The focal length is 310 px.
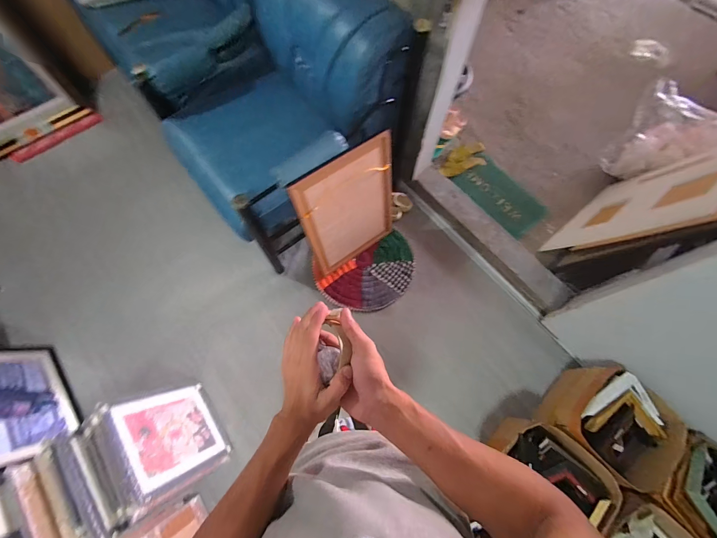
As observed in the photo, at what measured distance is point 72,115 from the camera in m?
1.887

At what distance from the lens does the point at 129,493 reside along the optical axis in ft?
2.814

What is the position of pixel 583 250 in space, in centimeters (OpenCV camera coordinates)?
(99.5, -8.1, 138.3)

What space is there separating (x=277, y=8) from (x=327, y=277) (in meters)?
1.044

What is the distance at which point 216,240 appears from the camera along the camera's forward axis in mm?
1499

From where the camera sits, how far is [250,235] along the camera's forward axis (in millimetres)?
1200

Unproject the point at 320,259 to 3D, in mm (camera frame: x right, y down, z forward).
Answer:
(-168, -44, 1387)

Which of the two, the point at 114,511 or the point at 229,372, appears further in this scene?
the point at 229,372

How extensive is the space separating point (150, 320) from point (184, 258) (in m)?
0.320

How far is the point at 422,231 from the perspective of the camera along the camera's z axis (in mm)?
1580

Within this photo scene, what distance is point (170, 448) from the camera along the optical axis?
1026 mm

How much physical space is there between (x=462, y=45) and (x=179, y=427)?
5.308ft

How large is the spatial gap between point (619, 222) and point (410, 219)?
0.887 metres

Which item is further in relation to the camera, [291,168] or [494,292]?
[494,292]

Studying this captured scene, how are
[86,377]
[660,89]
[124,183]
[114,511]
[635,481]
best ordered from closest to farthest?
[114,511] < [635,481] < [86,377] < [660,89] < [124,183]

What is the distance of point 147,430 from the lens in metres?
1.002

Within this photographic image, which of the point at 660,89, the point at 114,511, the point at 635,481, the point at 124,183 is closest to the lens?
the point at 114,511

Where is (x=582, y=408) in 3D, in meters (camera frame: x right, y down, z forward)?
(0.772, 0.480, 1.078)

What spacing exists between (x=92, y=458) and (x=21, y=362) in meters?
0.676

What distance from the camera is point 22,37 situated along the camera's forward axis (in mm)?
1760

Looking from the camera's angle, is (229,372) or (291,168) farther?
(229,372)

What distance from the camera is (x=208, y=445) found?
1162mm

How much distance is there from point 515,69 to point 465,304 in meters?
1.484
